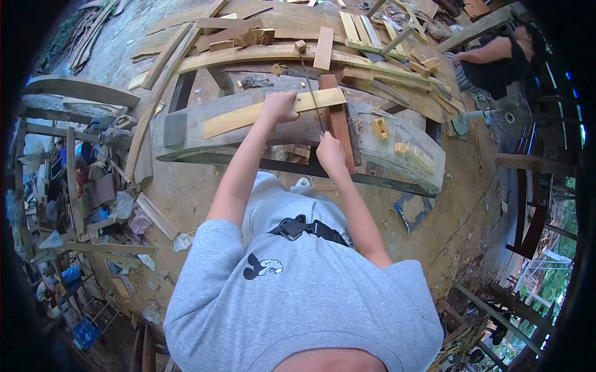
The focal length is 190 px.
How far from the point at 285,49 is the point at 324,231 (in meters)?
0.584

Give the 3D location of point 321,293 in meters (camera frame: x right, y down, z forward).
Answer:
(0.026, 0.116, 0.196)

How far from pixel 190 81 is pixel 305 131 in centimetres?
52.1

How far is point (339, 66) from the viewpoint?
0.542 m

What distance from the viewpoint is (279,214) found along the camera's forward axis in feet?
1.295

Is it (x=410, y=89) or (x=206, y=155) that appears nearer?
(x=206, y=155)

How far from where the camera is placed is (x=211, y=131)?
0.413 meters

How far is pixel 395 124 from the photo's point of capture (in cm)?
54.3

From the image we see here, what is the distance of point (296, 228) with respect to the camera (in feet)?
1.164

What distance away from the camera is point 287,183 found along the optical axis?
1.297m

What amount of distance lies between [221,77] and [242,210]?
945mm

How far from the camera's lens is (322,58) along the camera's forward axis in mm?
497

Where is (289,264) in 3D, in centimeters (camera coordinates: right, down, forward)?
(-1.2, 9.3, 23.4)

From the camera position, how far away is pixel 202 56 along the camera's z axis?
48.2cm

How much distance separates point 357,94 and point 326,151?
106.0 centimetres

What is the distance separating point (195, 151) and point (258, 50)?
0.392m

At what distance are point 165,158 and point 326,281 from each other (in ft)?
1.867

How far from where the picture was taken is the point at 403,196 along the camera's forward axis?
55.36 inches

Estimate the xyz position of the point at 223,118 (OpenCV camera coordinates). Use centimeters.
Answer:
(-18.5, -18.3, 41.9)
